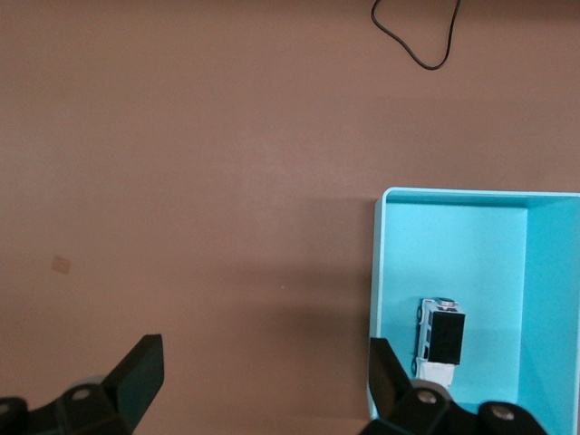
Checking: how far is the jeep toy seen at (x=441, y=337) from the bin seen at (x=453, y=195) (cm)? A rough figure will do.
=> 19 cm.
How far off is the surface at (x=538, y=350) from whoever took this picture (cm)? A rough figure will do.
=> 47 cm.
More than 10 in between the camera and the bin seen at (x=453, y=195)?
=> Yes.
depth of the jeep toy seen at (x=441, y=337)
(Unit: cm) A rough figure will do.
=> 46 cm.
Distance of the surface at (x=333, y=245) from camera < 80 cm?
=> Yes.
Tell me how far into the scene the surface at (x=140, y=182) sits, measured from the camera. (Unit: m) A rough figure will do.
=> 0.54 m.
